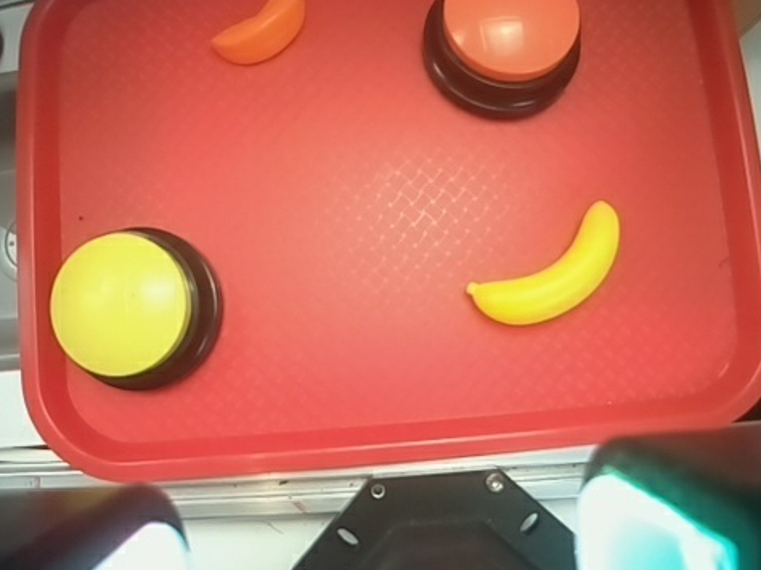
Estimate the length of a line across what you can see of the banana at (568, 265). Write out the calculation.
Actual size ≈ 8.6 cm
Endpoints: (490, 317), (620, 232)
Apparent size = √((620 - 490)² + (317 - 232)²) = 155 px
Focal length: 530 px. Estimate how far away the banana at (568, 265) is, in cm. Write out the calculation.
Depth = focal length · actual size / apparent size = 530 · 8.6 / 155 = 29.4 cm
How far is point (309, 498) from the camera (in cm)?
29.3
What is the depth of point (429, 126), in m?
0.302
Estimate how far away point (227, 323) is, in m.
0.293
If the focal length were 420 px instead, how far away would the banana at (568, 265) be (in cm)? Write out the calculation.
Depth = focal length · actual size / apparent size = 420 · 8.6 / 155 = 23.3 cm
